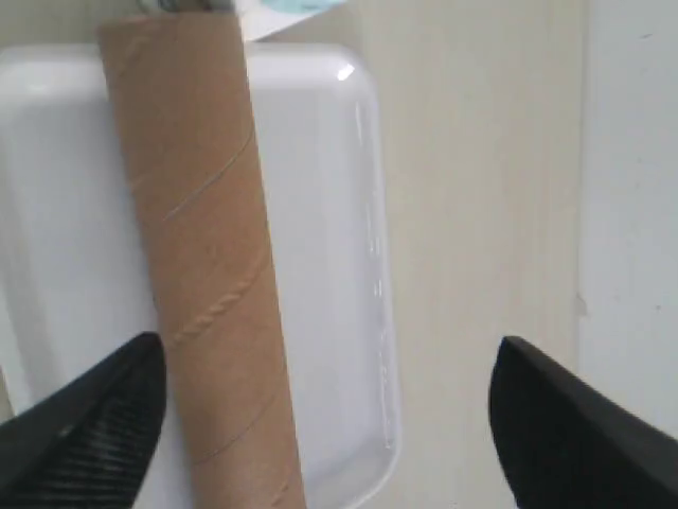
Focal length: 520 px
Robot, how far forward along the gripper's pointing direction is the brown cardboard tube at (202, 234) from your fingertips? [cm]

Around 7.4 centimetres forward.

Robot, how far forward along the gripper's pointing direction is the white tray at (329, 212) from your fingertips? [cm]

16.6 centimetres along the approach axis.

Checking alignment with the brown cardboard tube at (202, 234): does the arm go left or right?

Confirmed: left.

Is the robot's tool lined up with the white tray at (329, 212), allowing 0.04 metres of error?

Yes

